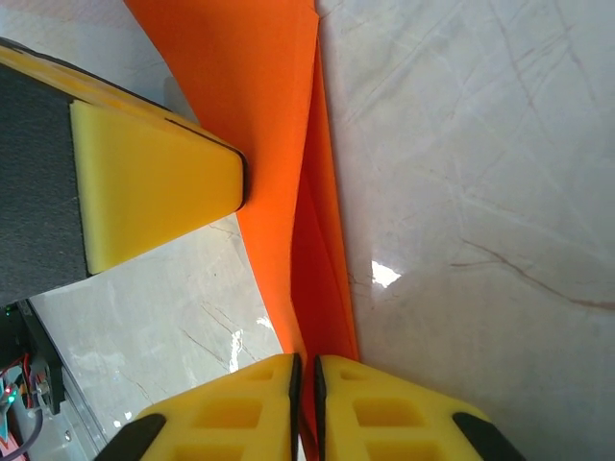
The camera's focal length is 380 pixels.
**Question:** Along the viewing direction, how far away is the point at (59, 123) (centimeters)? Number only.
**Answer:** 7.0

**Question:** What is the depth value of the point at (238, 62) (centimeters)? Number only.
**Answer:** 9.4

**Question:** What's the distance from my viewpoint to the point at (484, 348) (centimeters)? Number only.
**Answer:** 6.7

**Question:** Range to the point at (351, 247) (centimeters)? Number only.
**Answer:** 8.3

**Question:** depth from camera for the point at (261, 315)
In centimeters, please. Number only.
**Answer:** 11.1

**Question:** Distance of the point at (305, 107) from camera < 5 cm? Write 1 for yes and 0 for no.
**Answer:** 0

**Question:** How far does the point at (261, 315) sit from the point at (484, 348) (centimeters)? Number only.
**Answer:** 6.3

